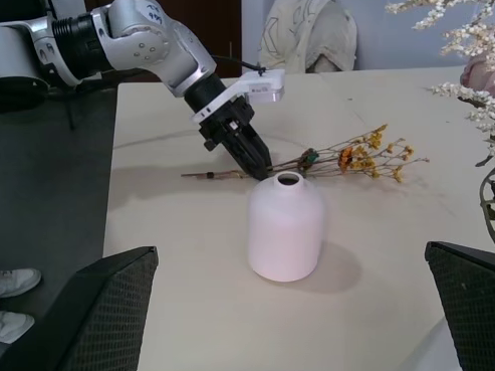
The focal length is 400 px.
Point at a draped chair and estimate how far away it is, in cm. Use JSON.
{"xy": [308, 35], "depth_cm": 115.3}
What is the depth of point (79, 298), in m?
0.069
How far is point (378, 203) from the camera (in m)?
0.492
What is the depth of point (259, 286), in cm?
38.4
